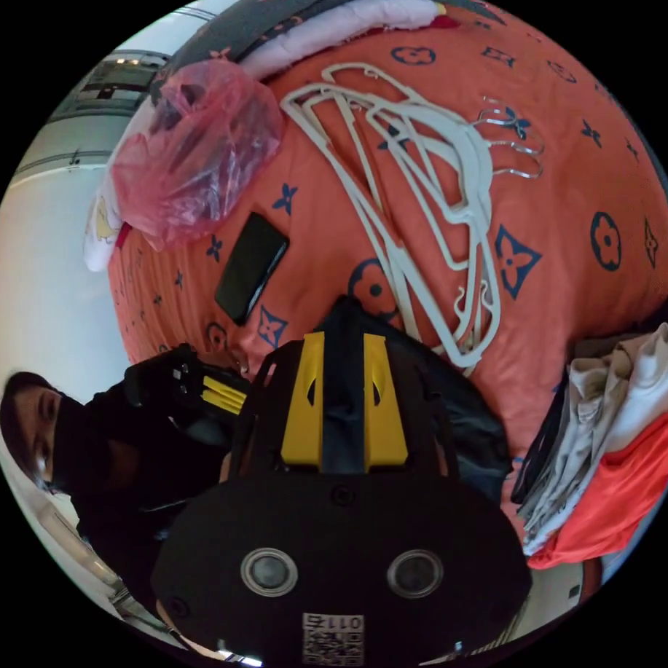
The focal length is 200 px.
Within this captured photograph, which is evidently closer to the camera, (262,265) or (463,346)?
(463,346)

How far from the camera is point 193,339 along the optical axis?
1.590 ft

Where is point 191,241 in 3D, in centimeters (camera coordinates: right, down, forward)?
(-32.8, -21.2, 37.7)

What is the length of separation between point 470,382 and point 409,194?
0.27 metres

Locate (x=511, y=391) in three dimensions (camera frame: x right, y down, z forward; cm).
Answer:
(26.2, 8.4, 22.6)

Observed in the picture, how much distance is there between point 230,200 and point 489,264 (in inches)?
16.28

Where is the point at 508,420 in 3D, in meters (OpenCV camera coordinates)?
(0.279, 0.138, 0.238)

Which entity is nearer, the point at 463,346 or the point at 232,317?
the point at 463,346

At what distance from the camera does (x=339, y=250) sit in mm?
275

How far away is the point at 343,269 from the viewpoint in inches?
11.05

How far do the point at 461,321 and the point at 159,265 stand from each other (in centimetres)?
76.6

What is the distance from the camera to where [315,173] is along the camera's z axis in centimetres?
25.1

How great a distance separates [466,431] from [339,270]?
1.045 feet

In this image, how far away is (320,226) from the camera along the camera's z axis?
10.82 inches

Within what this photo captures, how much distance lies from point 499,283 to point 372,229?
0.571 ft

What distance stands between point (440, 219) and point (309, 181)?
0.20 m

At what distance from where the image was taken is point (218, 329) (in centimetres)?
43.2

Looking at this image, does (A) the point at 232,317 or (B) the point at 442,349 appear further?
(A) the point at 232,317

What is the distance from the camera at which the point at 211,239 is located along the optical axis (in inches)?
14.41

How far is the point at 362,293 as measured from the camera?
279mm

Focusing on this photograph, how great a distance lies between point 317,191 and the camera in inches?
10.23
